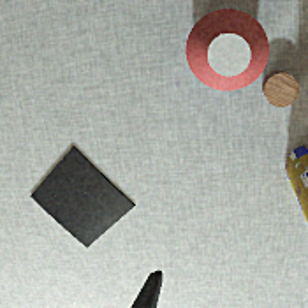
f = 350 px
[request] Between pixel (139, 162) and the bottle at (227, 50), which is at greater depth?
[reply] Pixel (139, 162).
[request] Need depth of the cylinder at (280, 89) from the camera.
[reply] 33.5cm.
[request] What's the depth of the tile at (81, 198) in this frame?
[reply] 44.8cm.
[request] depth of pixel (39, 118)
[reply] 42.1cm.
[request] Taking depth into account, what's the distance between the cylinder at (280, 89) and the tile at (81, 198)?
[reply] 28.1cm.
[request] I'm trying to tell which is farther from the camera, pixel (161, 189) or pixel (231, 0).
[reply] Pixel (161, 189).
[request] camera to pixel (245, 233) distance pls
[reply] 43.2cm.
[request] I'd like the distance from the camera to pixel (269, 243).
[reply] 43.3cm.
